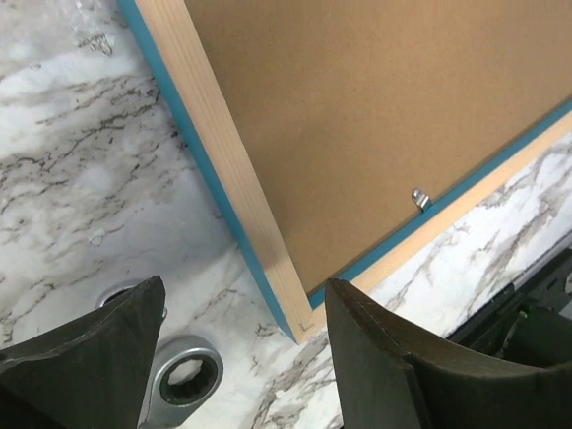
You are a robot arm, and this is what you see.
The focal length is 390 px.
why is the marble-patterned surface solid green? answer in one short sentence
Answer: it isn't green, it's white with grey and dark veining.
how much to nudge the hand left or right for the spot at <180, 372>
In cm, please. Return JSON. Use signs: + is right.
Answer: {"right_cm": -3.3}
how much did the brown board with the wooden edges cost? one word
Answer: unknown
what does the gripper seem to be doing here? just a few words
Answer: handling a wood-edged frame or board
